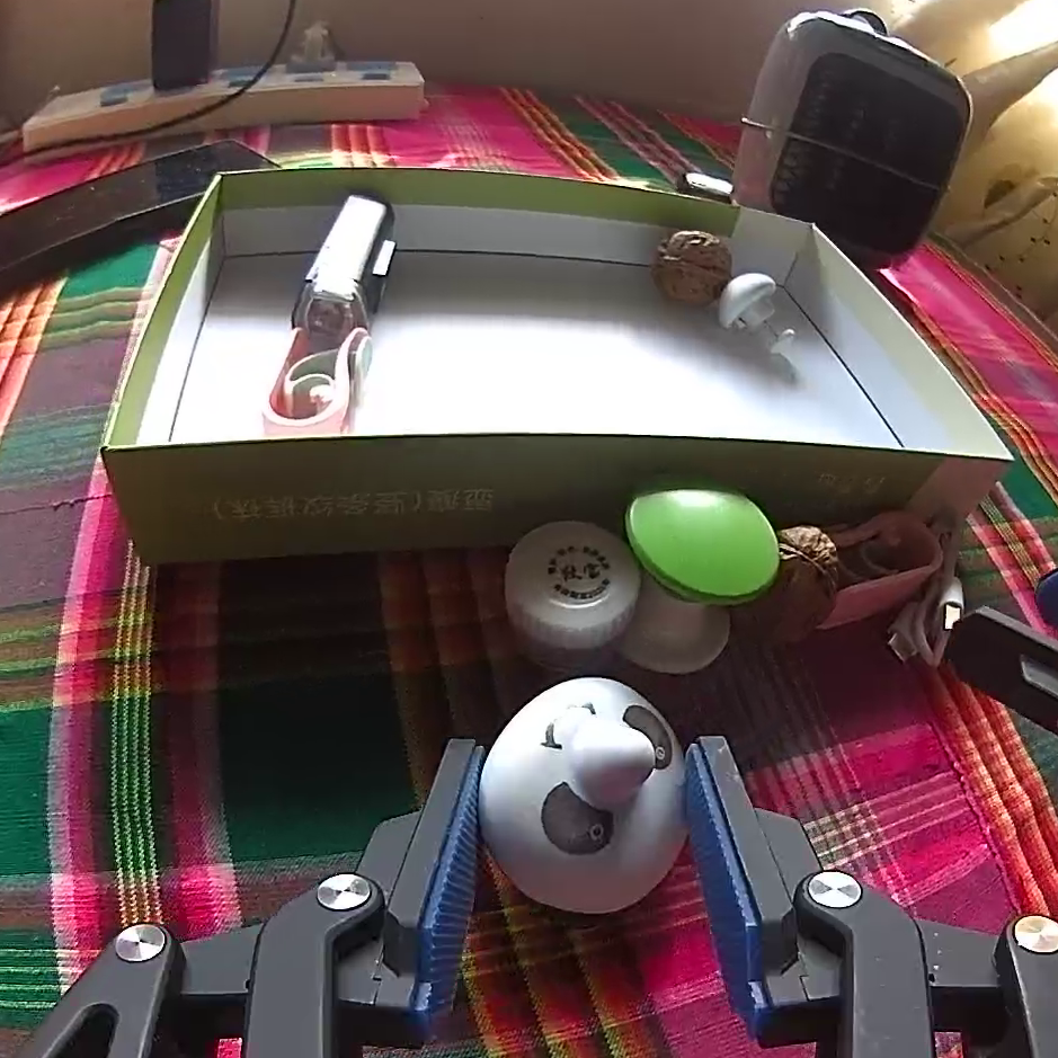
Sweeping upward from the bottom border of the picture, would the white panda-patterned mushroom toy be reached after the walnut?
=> No
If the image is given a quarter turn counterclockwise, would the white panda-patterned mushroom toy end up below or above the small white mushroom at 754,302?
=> Below
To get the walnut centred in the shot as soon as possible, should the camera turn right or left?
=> Right
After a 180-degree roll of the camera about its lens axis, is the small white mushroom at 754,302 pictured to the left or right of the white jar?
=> Left
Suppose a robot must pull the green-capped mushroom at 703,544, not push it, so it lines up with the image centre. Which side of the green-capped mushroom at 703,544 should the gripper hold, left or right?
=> Left
